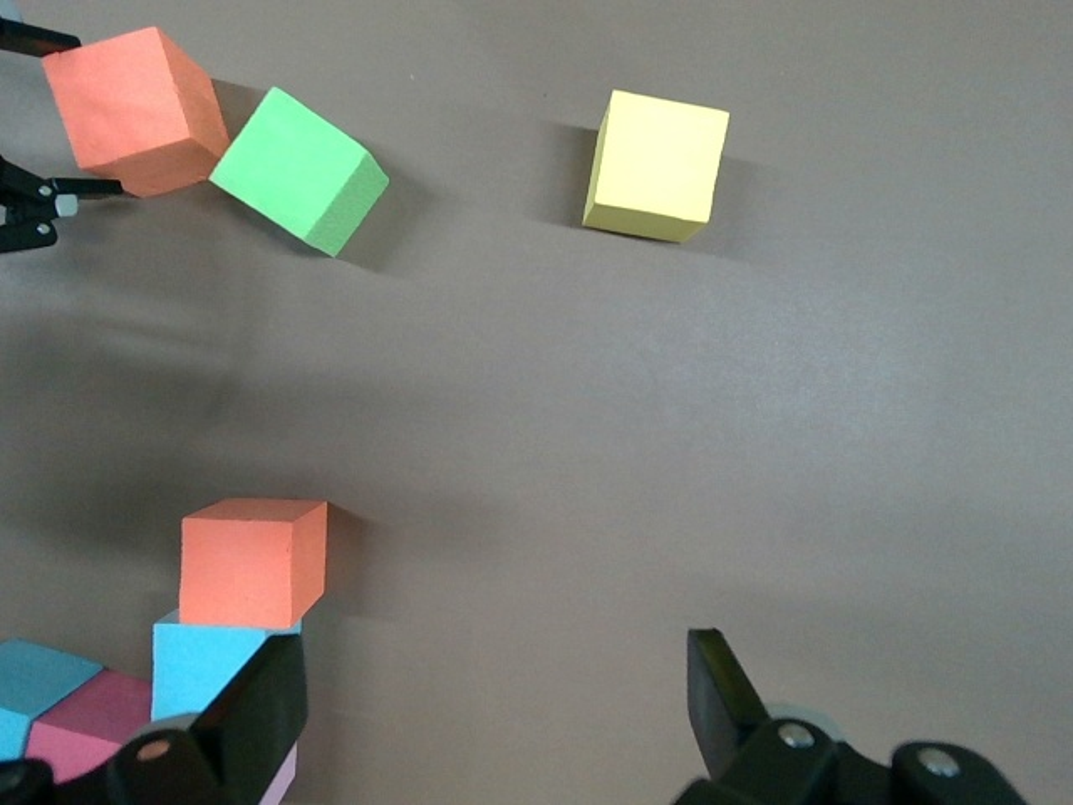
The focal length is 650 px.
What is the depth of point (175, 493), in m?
0.408
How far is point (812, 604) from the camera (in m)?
0.418
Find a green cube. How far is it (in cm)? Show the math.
Pixel: (299, 171)
Opposite edges: (271, 220), (336, 126)
Size in the image = √((336 - 271)² + (220 - 126)²) = 114 px
Physical size ≈ 6.0 cm
Distance = focal length × physical size / size in the image = 650 × 6.0 / 114 = 34.2 cm
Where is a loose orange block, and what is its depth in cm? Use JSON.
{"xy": [134, 108], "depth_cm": 33.4}
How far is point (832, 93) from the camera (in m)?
0.402
